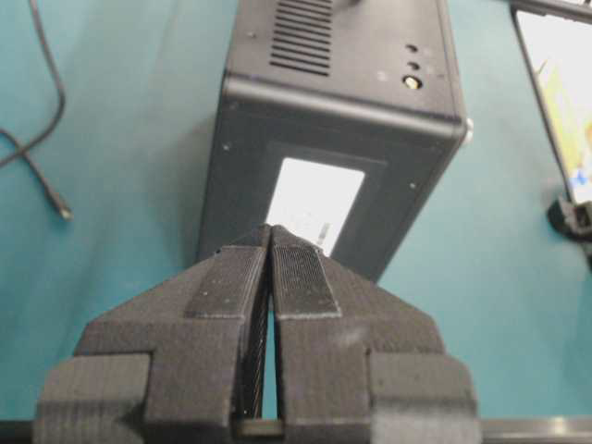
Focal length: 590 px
camera range to the bright screen at (555, 83)	26.5 inches.
point (228, 285) range from camera	4.2 inches.
point (315, 283) depth value	4.2 inches.
point (62, 128) depth	19.5 inches.
